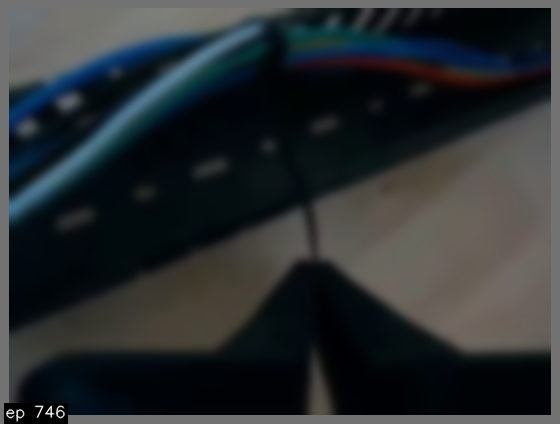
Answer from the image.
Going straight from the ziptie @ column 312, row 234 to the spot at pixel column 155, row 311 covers 64 mm.
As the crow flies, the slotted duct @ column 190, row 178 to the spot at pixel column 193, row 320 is 52 mm.
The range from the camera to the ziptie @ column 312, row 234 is 144 mm.
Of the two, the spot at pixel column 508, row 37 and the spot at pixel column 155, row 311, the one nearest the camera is the spot at pixel column 155, row 311.
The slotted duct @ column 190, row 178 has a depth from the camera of 132 mm.
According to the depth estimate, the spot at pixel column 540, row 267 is 169 mm from the camera.
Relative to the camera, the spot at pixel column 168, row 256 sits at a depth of 131 mm.
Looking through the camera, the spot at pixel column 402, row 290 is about 152 mm away.
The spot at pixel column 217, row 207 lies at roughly 133 mm from the camera.
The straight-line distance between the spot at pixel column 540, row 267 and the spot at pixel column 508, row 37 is 112 mm.
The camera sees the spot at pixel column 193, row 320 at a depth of 132 mm.
